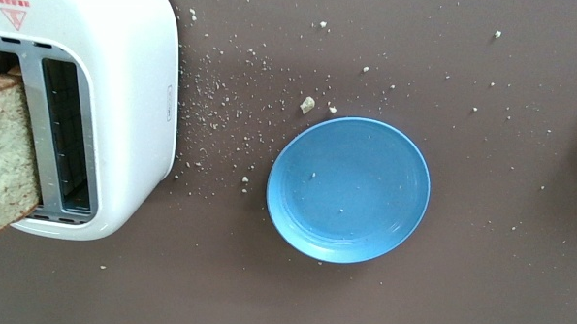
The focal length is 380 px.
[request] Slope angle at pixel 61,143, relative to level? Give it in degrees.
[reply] 76
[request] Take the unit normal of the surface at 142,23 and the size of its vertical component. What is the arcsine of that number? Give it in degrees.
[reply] 2
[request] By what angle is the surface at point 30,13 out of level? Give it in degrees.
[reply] 3
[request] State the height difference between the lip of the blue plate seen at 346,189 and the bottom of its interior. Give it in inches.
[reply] 0.8
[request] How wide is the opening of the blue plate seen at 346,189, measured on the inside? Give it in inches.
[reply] 7.3
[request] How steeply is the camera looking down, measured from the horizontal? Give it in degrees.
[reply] 68
